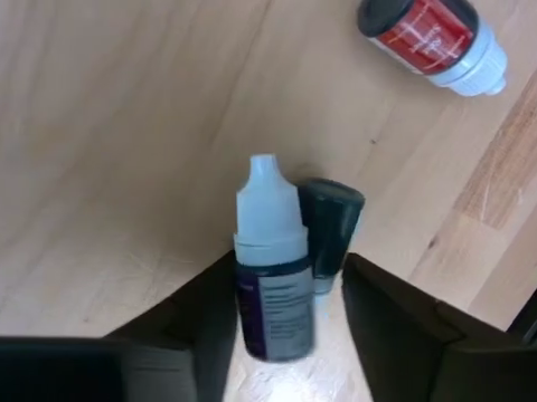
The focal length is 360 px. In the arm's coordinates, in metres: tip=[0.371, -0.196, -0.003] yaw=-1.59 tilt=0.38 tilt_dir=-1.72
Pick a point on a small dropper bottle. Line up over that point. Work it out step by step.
Small dropper bottle: at (273, 278)
Spot straight below the gripper: (289, 267)
Offset right in the picture ≈ -0.014 m
Offset up in the picture ≈ 0.012 m, after correcting for the viewing angle (in raw pixels, the point is below the landing spot)
Picture right, in the arm's axes = (cos(yaw), sin(yaw)) = (cos(-1.59), sin(-1.59)) = (-0.019, -1.000)
Picture up, in the arm's axes = (-sin(yaw), cos(yaw)) = (1.000, -0.019)
Move = offset right × picture right + offset up × picture up = -0.014 × (-0.019, -1.000) + 0.012 × (1.000, -0.019) = (0.012, 0.014) m
Goal = tip + move = (0.371, -0.196) + (0.012, 0.014) = (0.383, -0.182) m
Distance to move = √(0.012² + 0.014²) = 0.018 m
Lined up before moving (within 0.02 m)? 0.018 < 0.02, so yes
